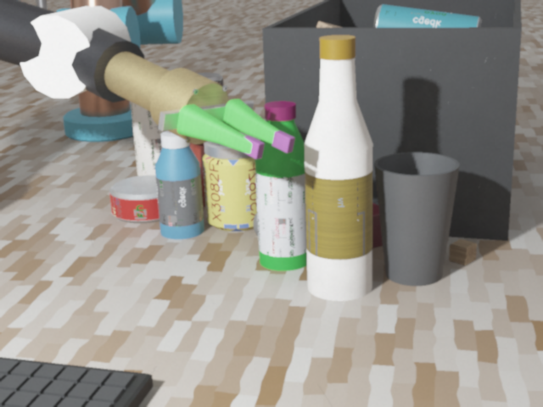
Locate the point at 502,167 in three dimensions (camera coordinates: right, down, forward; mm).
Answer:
(236, -37, 826)

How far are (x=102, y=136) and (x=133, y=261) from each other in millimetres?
512

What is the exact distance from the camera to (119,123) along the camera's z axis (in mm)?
1301

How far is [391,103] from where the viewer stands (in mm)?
836

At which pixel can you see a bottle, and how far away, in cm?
(282, 195), 77.2 cm

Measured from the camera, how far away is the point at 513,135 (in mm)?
813

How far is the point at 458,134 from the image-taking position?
828mm

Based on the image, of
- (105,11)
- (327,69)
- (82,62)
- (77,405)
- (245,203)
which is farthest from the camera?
(245,203)

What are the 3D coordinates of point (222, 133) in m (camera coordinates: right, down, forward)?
(-0.039, -0.056, 0.645)

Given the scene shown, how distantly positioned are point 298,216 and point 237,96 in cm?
86.5

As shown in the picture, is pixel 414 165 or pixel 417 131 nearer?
pixel 414 165

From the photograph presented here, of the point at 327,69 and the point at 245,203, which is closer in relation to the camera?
the point at 327,69

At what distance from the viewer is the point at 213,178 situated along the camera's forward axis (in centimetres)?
88.7

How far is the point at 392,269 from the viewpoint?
2.493ft

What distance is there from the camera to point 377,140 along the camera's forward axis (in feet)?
2.800

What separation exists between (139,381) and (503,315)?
0.314 meters

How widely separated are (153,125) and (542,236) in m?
0.480

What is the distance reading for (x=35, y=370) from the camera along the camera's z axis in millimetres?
603
